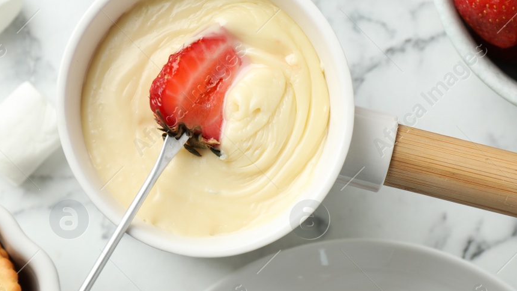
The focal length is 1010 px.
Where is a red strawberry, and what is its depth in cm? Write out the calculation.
Pixel: (197, 88)
Edges: (178, 136), (220, 29)
Size in pixels = sqrt((220 - 178)^2 + (136 - 29)^2) = 115 px
Real size: about 3.7 cm
Depth = focal length * real size / size in pixels = 1010 * 3.7 / 115 = 32.5 cm
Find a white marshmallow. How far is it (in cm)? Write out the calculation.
Pixel: (19, 134)
Edges: (0, 174), (38, 91)
Size in pixels = sqrt((38 - 0)^2 + (174 - 91)^2) = 91 px
Real size: about 3.5 cm
Depth = focal length * real size / size in pixels = 1010 * 3.5 / 91 = 38.8 cm
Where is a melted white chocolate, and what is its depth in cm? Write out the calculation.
Pixel: (250, 123)
Edges: (107, 33), (305, 189)
Size in pixels = sqrt((305 - 107)^2 + (189 - 33)^2) = 252 px
Real size: about 8.2 cm
Depth = focal length * real size / size in pixels = 1010 * 8.2 / 252 = 32.9 cm
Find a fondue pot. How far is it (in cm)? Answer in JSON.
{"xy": [346, 139], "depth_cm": 31.1}
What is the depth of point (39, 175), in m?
0.397
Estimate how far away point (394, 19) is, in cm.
39.5
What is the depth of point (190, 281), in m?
0.392
